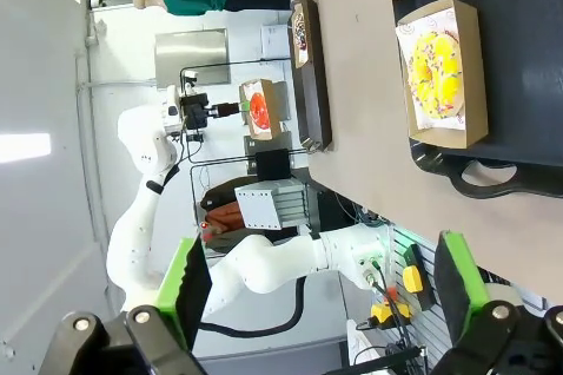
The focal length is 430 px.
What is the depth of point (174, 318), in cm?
9.6
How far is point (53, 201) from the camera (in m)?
2.89
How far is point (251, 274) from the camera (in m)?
1.05
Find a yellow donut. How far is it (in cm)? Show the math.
Pixel: (435, 79)
Opposite edges: (432, 32), (438, 118)
Span in pixels = √((438 - 432)² + (118 - 32)²) = 86 px
Real span ≈ 9.1 cm
Depth = focal length · real span / span in pixels = 430 · 9.1 / 86 = 45.5 cm
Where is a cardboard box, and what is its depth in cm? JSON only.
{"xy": [448, 138], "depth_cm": 42.4}
